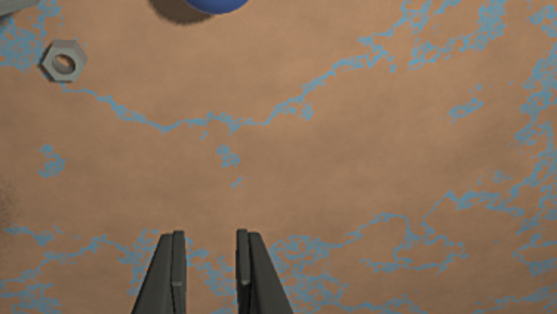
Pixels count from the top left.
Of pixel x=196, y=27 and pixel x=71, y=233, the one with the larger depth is pixel x=71, y=233.
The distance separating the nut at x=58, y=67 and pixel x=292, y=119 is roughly 19 cm.
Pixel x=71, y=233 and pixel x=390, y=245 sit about 33 cm from each other.
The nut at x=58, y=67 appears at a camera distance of 33 cm.
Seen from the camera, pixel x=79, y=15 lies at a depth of 32 cm.
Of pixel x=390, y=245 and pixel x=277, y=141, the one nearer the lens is pixel x=277, y=141.
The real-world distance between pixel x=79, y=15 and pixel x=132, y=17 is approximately 4 cm.
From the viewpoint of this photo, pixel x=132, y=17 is 32 cm away.
